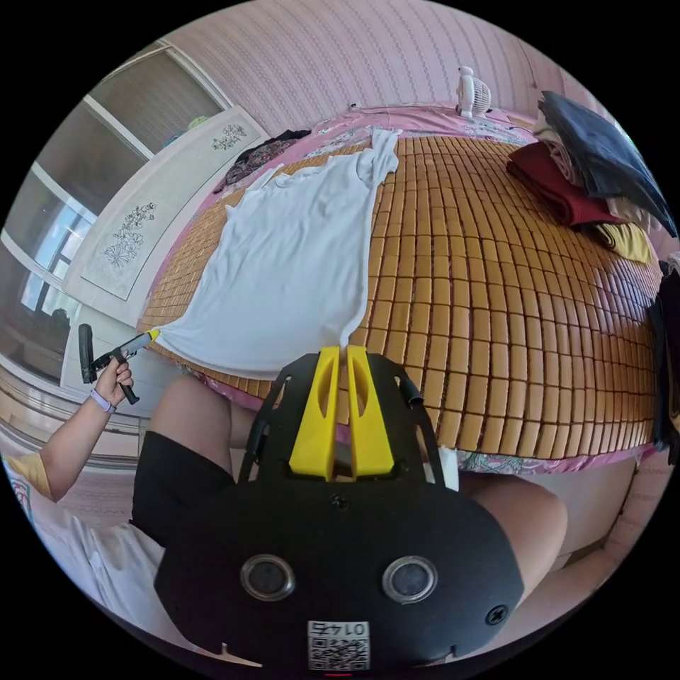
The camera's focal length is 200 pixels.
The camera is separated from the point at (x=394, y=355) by 9 in.
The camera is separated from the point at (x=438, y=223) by 10 in.
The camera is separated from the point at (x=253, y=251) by 16 in.
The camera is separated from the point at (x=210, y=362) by 13 in.
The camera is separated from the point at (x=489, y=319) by 8 in.
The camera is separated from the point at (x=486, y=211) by 10 in.
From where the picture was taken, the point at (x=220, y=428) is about 15 in away.
